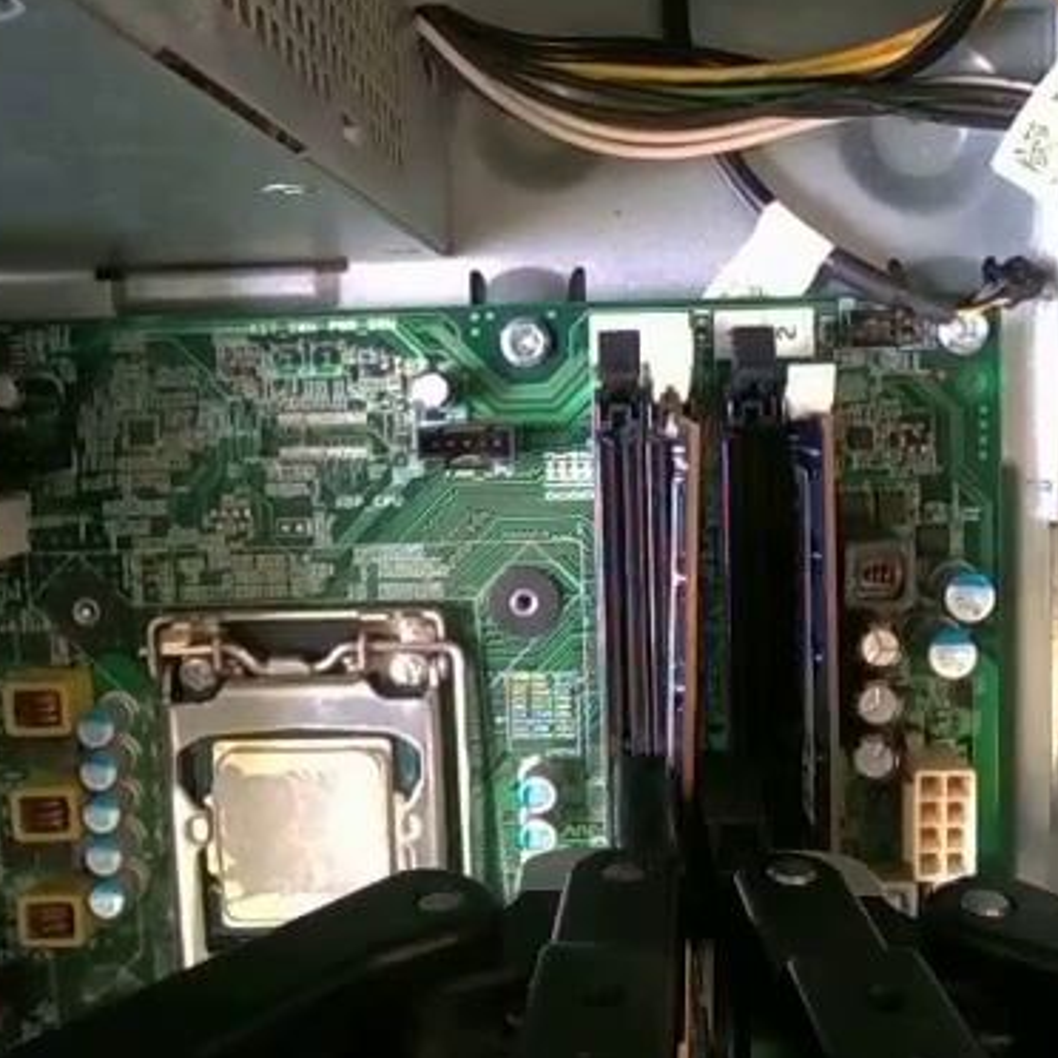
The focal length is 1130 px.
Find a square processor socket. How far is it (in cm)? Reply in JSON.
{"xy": [305, 809], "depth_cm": 18.9}
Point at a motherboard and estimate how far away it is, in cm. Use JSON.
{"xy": [118, 638], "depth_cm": 19.1}
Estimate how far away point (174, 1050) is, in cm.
8.1
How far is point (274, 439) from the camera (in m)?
0.189
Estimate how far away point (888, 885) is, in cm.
18.2
